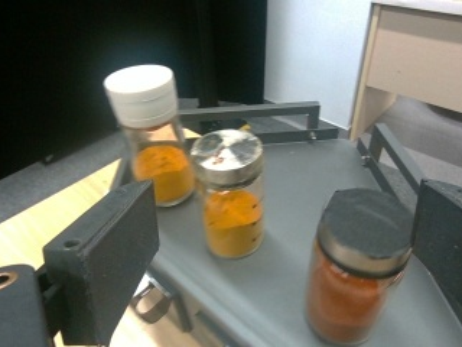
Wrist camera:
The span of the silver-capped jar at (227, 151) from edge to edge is 2 inches.
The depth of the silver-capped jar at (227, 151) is 10 inches.
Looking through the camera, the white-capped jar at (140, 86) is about 10 inches away.
